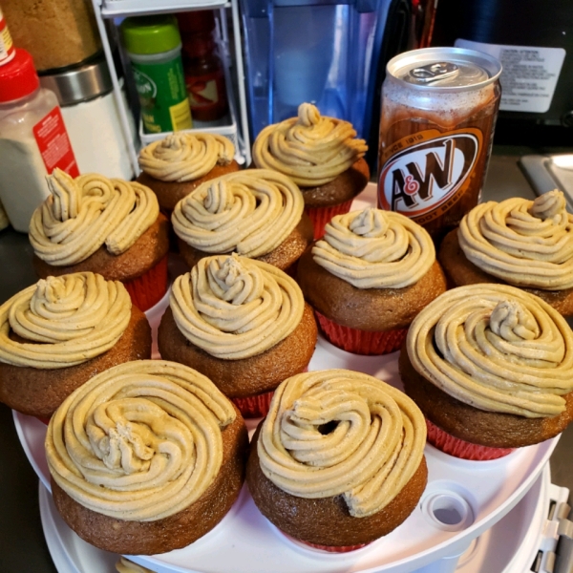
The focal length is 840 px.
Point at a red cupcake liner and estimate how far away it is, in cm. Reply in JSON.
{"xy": [361, 338], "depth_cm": 42.4}
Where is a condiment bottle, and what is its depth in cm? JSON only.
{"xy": [158, 72], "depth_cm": 54.5}
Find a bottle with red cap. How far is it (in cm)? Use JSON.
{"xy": [202, 66], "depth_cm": 58.1}
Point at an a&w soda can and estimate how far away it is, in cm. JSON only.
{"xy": [435, 134], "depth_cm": 42.7}
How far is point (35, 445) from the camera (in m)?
0.397
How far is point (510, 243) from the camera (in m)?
0.413
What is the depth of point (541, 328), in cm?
37.9
